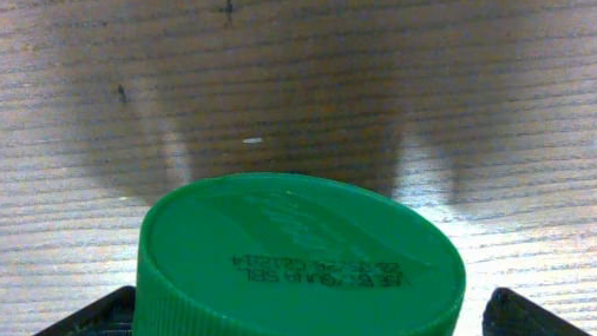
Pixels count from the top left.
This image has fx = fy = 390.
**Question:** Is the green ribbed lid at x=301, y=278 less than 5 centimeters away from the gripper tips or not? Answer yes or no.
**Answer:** yes

